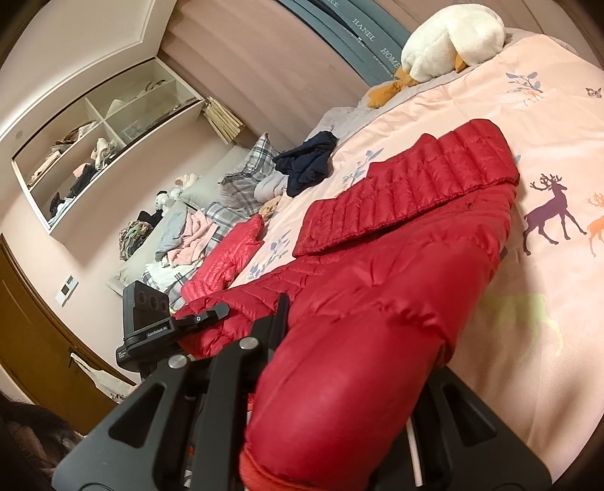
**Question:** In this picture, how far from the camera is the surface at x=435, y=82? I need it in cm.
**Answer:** Close to 54.5 cm.

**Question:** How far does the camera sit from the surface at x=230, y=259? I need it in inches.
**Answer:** About 33.0 in.

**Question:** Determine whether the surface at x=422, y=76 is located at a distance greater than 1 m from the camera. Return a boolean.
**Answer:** False

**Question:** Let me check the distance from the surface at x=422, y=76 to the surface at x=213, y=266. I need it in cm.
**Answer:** Approximately 108.0 cm.

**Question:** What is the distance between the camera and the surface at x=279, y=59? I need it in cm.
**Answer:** Looks like 123.4 cm.

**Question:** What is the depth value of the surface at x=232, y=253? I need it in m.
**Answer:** Around 0.854 m.

